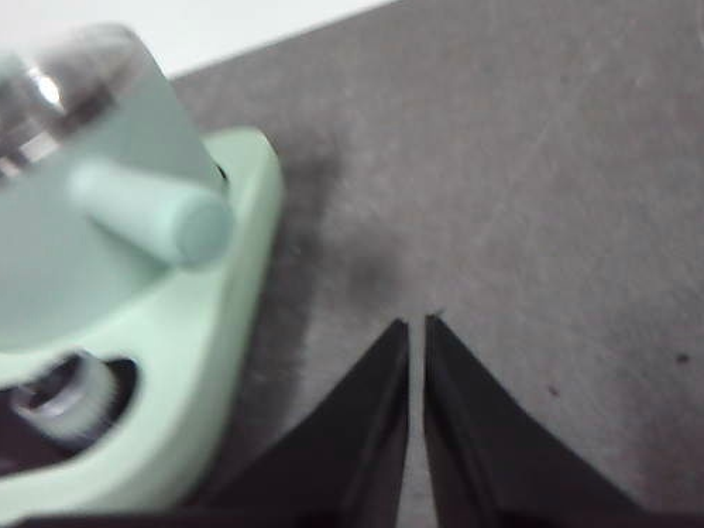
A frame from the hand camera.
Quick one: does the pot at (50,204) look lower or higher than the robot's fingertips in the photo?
higher
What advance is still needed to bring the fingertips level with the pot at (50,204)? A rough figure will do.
approximately 6 inches
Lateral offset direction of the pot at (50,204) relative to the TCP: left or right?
left
